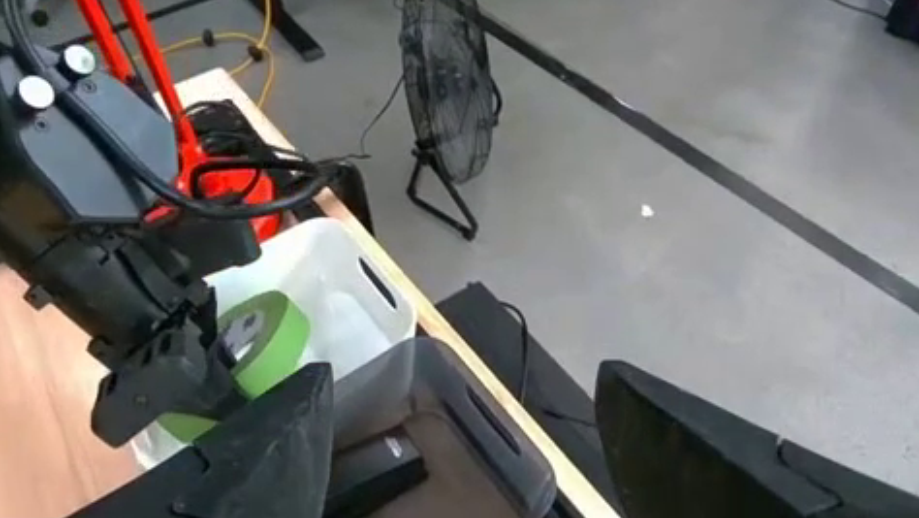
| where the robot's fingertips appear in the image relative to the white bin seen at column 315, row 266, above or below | Below |
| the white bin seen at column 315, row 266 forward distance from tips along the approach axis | 39.5 centimetres |
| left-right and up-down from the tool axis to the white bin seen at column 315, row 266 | Left 9.4 centimetres, then down 11.8 centimetres |
